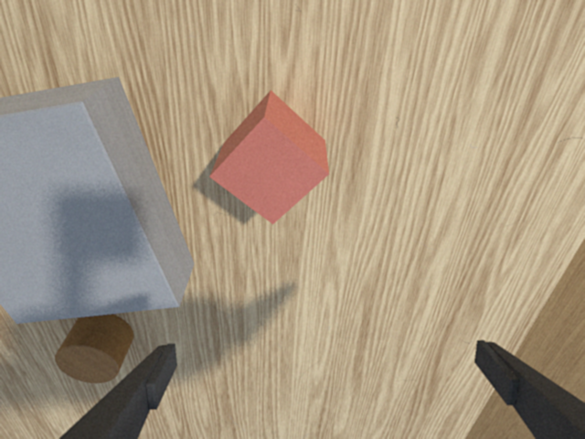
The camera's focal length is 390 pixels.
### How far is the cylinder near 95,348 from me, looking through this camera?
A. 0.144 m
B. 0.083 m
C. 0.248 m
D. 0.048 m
C

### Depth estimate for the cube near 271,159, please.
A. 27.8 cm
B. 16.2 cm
B

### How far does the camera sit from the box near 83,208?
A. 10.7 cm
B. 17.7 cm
B

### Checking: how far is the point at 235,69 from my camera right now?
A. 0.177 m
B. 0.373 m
A

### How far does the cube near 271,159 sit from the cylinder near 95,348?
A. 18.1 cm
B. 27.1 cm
A

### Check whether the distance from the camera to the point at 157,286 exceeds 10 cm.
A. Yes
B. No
A

